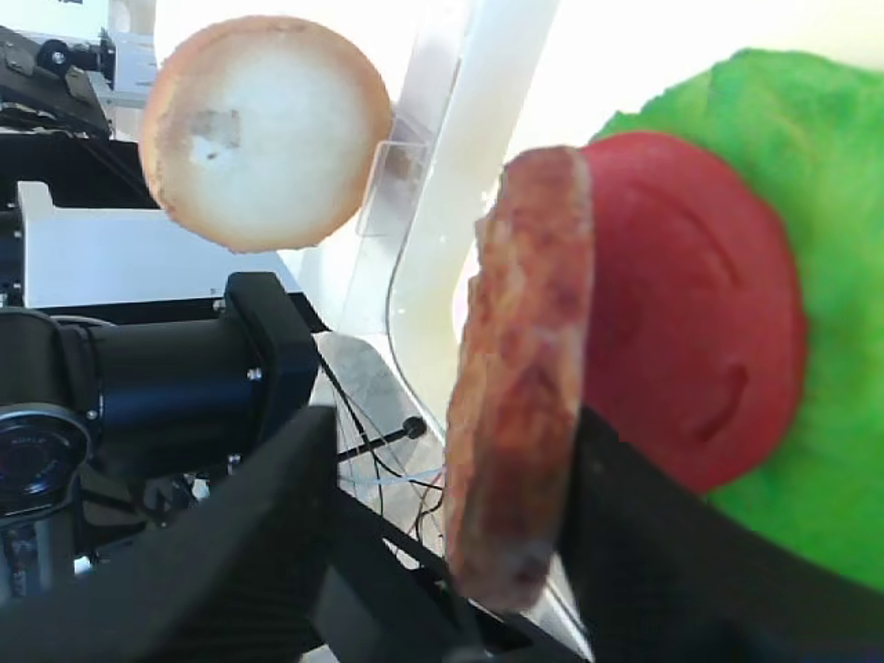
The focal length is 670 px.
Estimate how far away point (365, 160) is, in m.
0.28
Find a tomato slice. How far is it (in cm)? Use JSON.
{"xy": [692, 310], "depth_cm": 14.2}
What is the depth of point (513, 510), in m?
0.10
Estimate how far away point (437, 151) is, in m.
0.23
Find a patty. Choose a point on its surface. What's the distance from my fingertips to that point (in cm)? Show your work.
Where the fingertips would meet: at (443, 448), depth: about 12.2 cm
Patty: at (517, 373), depth: about 10.4 cm
Forward = object depth - fingertip depth = 10.4 - 12.2 = -1.8 cm
Right of the fingertips: about 1.1 cm
Down from the fingertips: about -1.5 cm
Total distance = sqrt(forward^2 + right^2 + down^2) = sqrt((-1.8)^2 + 1.1^2 + (-1.5)^2) = 2.6 cm
